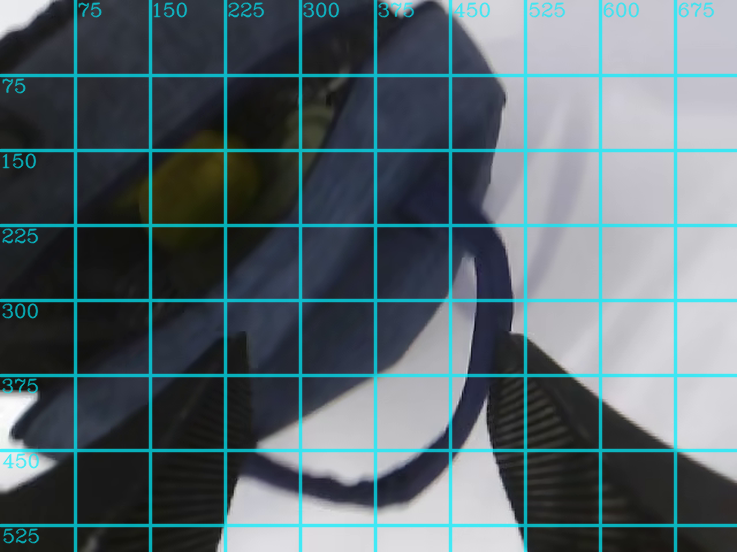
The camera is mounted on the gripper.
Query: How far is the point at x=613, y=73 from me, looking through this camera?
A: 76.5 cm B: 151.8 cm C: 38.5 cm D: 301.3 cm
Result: C: 38.5 cm
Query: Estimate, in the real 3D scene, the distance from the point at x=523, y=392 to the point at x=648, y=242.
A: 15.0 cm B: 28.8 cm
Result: B: 28.8 cm
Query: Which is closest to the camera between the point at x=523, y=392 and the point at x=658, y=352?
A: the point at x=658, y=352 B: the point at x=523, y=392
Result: B: the point at x=523, y=392
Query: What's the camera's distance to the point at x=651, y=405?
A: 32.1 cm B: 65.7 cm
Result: A: 32.1 cm
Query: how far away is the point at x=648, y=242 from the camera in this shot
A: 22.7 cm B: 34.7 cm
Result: B: 34.7 cm
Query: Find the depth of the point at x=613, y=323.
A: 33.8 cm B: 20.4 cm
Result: A: 33.8 cm
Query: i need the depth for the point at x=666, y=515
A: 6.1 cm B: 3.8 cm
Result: A: 6.1 cm
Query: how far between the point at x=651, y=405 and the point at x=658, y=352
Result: 3.1 cm
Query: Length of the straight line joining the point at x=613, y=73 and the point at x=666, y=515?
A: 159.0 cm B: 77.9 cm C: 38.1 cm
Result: C: 38.1 cm
